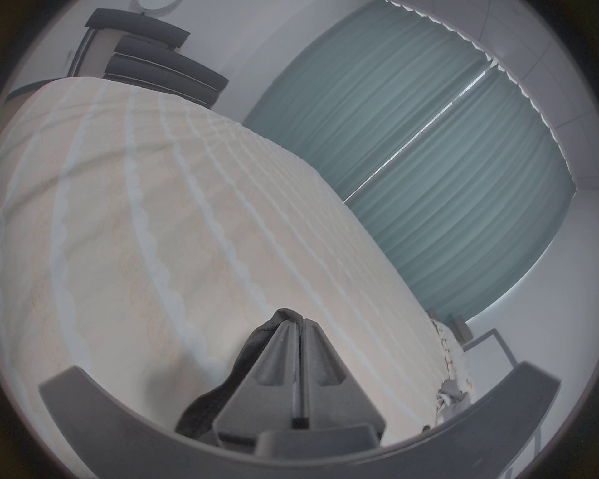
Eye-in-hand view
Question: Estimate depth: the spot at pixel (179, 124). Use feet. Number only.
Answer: 0.8

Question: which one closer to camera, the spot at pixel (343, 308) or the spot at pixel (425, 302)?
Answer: spot at pixel (343, 308)

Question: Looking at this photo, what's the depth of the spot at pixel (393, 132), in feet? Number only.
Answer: 3.6

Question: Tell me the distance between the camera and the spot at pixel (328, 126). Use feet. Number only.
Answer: 4.4

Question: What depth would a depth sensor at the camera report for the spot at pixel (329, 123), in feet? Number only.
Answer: 4.4

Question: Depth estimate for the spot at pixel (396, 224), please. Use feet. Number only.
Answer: 4.1

